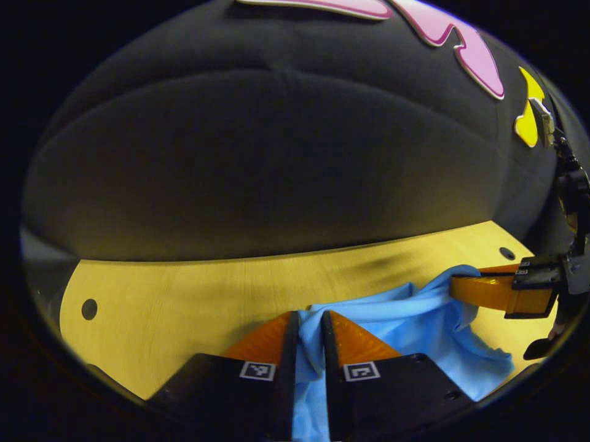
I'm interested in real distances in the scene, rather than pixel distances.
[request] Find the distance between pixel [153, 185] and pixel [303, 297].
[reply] About 21.1 cm.
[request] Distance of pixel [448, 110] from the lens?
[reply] Approximately 11.5 cm.
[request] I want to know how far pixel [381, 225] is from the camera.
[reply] I'd estimate 24.9 cm.
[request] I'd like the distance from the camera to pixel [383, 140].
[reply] Roughly 14.1 cm.
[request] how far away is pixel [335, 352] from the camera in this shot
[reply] 8.0 cm.
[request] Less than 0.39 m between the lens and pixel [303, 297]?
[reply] yep
